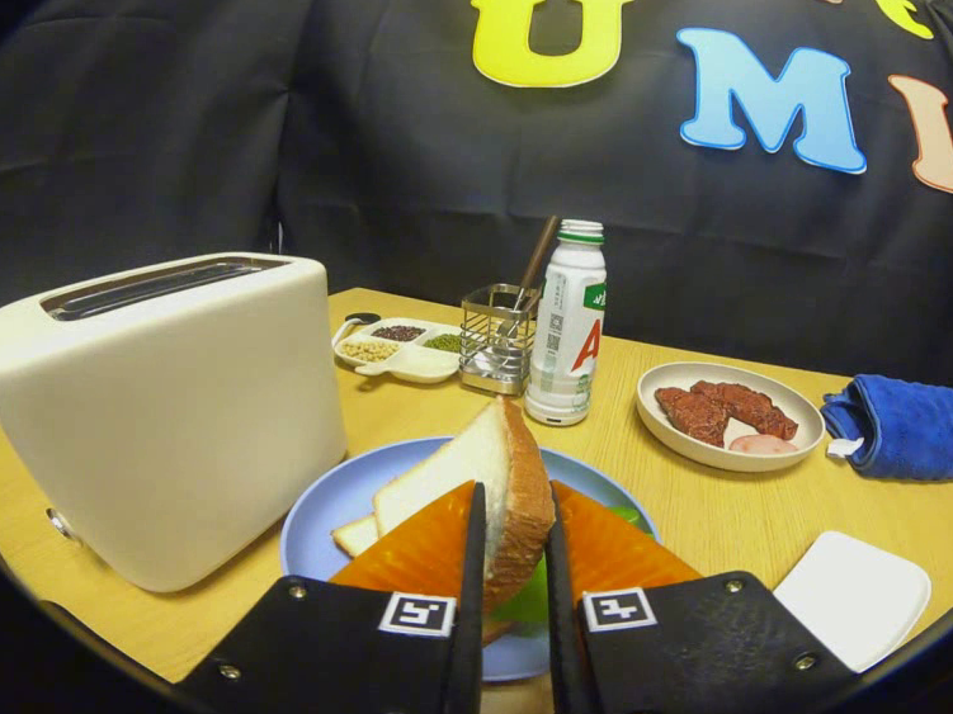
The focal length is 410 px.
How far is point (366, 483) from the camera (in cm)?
22.6
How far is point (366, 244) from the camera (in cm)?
77.0
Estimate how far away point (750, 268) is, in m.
0.599
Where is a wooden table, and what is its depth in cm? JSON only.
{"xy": [731, 510], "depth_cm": 24.4}
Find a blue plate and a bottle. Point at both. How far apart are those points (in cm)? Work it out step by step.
Blue plate: at (324, 510), depth ≈ 19.1 cm
Bottle: at (567, 326), depth ≈ 34.3 cm
Gap across the image ≈ 19.4 cm
Depth gap = 34.3 - 19.1 = 15.2 cm
Straight-line distance = sqrt(gap across the image^2 + depth gap^2) = sqrt(19.4^2 + 15.2^2) = 24.6 cm
